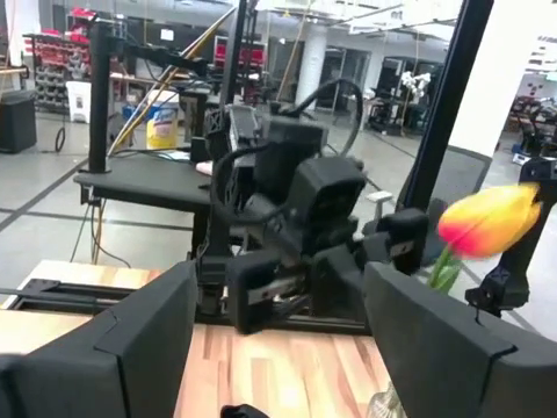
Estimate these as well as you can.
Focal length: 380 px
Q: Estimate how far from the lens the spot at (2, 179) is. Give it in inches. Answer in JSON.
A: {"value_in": 124}
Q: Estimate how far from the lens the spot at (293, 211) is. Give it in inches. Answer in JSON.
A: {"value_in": 12}
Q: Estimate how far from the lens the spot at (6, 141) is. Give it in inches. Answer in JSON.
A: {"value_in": 144}
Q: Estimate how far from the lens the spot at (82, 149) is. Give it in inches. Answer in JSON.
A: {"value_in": 166}
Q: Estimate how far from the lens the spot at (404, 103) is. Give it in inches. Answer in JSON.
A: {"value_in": 198}
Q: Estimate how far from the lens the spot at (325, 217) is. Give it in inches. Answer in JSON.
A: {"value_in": 12}
